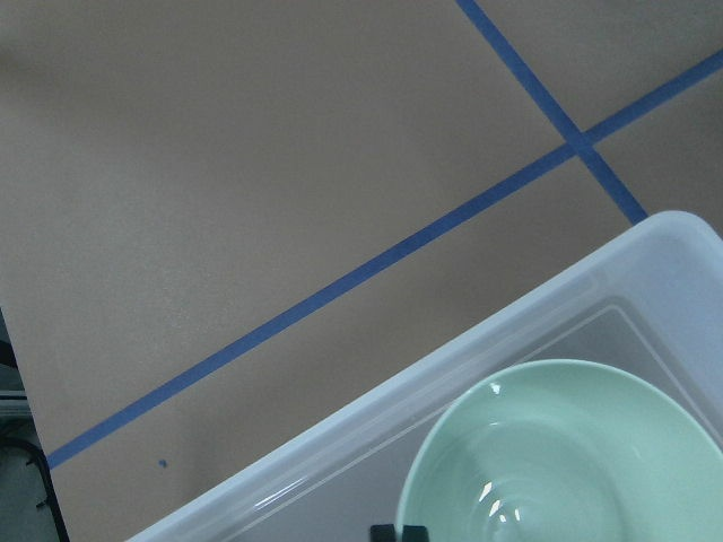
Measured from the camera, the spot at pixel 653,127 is 0.302 m away.
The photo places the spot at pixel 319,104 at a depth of 0.360 m.
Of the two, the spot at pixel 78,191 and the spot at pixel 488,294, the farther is the spot at pixel 78,191.
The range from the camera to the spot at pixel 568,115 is 0.316 m.
